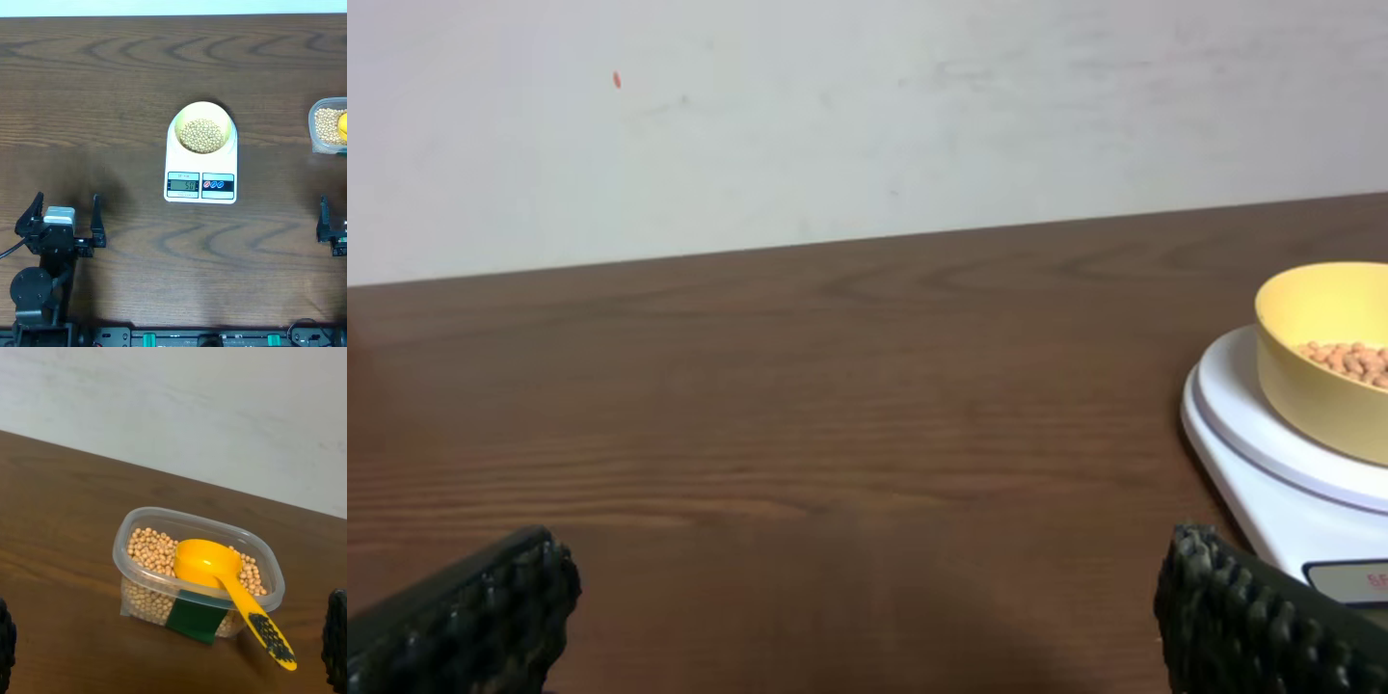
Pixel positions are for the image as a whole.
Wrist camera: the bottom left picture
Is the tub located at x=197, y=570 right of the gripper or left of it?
Right.
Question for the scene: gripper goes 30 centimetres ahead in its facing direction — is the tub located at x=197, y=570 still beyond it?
No.
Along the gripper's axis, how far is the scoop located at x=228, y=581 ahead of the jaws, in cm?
Approx. 14.5 centimetres.
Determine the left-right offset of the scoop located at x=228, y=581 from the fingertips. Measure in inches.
2.1 inches right.
